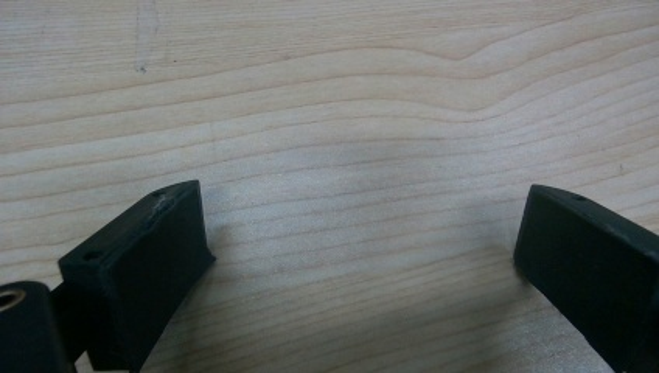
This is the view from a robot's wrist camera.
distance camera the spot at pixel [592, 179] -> Approximately 4.3 inches.
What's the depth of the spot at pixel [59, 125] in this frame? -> 4.6 inches.
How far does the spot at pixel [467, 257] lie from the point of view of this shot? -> Estimated at 3.9 inches.
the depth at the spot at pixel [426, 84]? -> Roughly 4.9 inches from the viewpoint.
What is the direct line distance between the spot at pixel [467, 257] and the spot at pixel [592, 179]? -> Estimated: 2.1 inches.
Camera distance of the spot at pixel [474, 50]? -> Roughly 5.2 inches from the viewpoint.
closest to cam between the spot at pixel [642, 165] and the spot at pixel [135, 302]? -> That would be the spot at pixel [135, 302].
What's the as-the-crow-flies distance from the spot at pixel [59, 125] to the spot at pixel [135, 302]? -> Approximately 3.6 inches.
